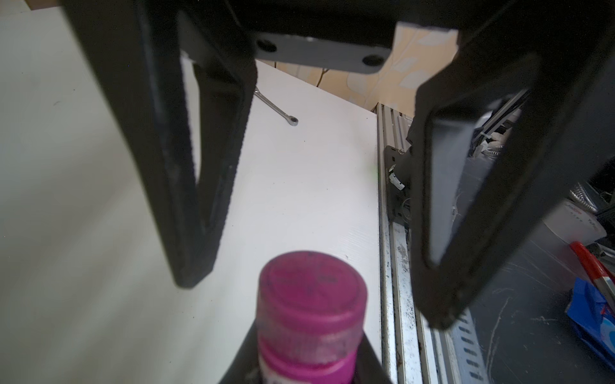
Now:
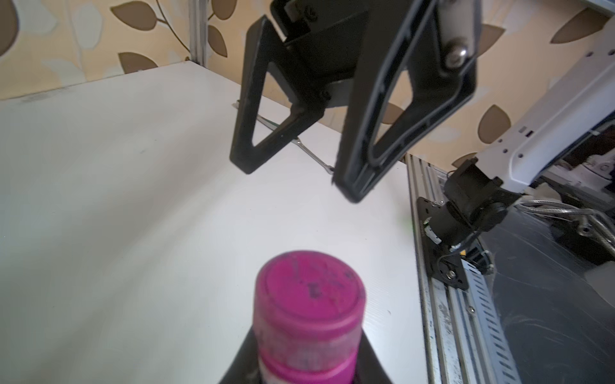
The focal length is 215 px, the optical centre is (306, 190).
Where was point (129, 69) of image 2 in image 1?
[34, 6]
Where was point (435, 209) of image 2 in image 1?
[401, 156]
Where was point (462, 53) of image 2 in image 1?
moved
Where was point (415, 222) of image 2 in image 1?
[381, 171]
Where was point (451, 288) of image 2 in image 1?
[411, 230]
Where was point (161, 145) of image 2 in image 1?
[83, 95]
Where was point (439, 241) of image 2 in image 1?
[402, 186]
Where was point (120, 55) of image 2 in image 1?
out of view
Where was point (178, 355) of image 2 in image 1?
[106, 316]
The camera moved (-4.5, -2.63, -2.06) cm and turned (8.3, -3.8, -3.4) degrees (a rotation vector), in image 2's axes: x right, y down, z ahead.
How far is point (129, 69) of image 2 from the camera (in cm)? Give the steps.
Same point in image 1: (34, 6)
Lens distortion: small, but non-square pixels can throw off triangulation
Estimated depth ~ 51.0 cm
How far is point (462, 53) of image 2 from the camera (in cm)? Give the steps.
Same point in image 1: it moved, so can't triangulate
Estimated depth ~ 9.7 cm
